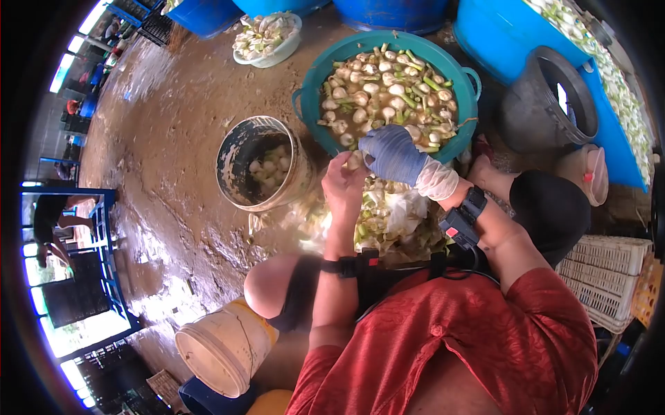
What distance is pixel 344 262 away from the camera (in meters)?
0.335

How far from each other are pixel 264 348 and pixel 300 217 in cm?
49.8

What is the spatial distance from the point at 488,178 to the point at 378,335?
1.771 ft

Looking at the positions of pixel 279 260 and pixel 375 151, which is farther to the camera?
pixel 279 260

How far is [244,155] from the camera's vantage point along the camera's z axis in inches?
24.14

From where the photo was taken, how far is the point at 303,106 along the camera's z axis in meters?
0.549

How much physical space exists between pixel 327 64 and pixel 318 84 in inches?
3.13

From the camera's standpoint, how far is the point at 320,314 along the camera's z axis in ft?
1.066

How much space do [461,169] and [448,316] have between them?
23.04 inches

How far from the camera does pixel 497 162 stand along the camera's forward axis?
62.0 centimetres

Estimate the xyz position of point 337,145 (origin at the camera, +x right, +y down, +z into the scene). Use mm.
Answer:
(-28, -183, 578)

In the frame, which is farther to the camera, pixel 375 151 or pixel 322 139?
pixel 322 139

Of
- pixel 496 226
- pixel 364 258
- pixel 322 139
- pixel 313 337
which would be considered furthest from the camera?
pixel 322 139

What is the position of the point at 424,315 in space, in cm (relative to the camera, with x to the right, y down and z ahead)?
(9.8, 13.2, 23.1)

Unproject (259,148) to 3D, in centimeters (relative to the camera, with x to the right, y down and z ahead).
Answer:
(-29.3, -20.8, 64.7)

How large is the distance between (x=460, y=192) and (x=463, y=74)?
0.496 metres

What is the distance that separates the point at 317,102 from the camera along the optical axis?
0.598m

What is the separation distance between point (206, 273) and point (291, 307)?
69.4cm

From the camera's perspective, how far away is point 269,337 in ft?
2.125

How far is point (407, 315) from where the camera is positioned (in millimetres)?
244

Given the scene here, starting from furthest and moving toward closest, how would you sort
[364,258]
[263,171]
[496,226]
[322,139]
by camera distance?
[263,171] > [322,139] > [364,258] > [496,226]

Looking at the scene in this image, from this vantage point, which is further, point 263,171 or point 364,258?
point 263,171

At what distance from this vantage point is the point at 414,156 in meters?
0.299
